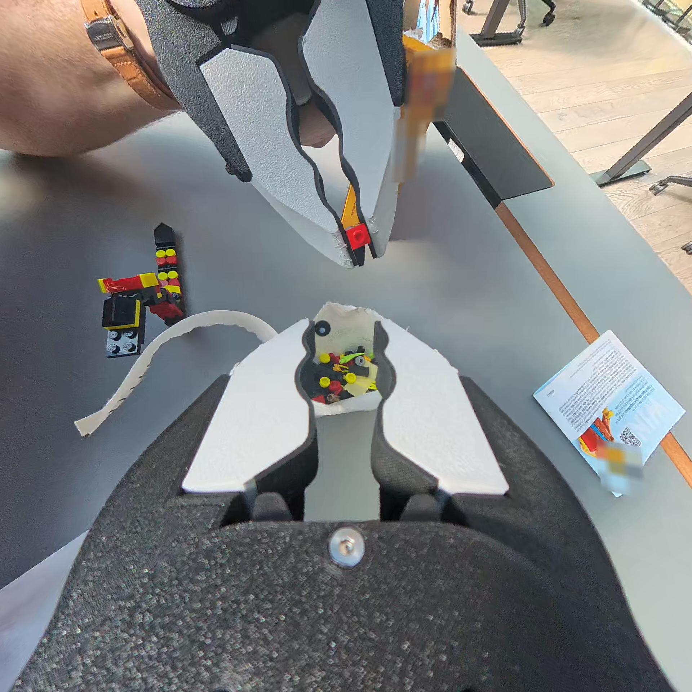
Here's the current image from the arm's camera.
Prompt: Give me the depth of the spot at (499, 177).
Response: Estimated at 377 millimeters.

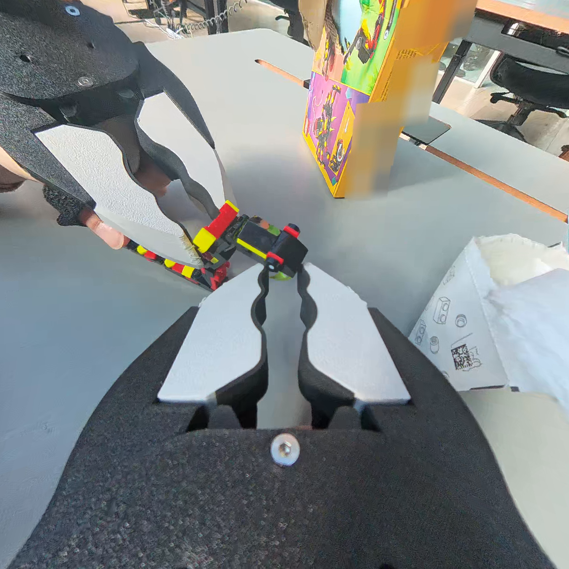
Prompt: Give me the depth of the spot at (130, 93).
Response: Estimated at 130 millimeters.

